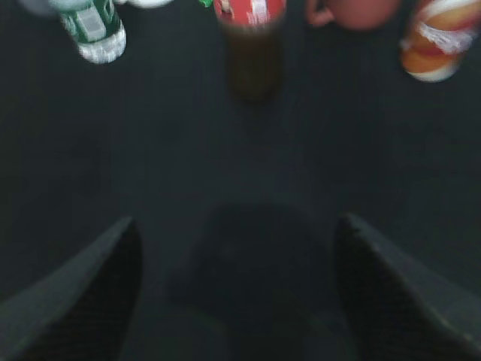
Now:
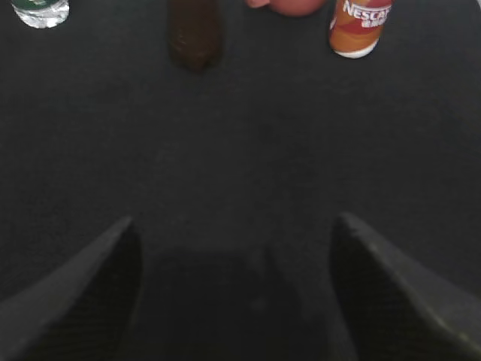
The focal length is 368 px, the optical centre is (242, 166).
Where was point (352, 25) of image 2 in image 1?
[427, 46]
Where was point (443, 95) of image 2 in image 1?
out of view
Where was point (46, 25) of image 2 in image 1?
[106, 61]
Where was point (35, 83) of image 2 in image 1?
[101, 123]
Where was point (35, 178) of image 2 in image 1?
[109, 226]
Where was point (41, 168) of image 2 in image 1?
[114, 215]
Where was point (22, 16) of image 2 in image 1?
[83, 52]
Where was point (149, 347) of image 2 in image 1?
out of view
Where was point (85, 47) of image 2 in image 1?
[145, 81]
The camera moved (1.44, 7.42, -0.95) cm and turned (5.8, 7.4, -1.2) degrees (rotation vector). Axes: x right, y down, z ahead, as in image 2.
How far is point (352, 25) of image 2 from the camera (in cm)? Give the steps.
Same point in image 1: (427, 46)
Lens distortion: small
Corrected for the turn = (427, 46) rotated by (-5.8, -7.4, 1.2) degrees = (369, 94)
Parallax in y = 94 − 25 = 69 px
Pixels from centre = 94 − 166 = -72 px
Depth = (focal length × move down − pixels from centre × move ahead) ÷ parallax = (368 × 7.42 − (-72) × (-0.95)) ÷ 69 = (2730.56 − 68.4) ÷ 69 = 2662.16 ÷ 69 = 38.6 cm
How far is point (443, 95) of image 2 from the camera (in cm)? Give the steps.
Same point in image 1: out of view, so can't triangulate
Estimated depth ≈ 37.7 cm
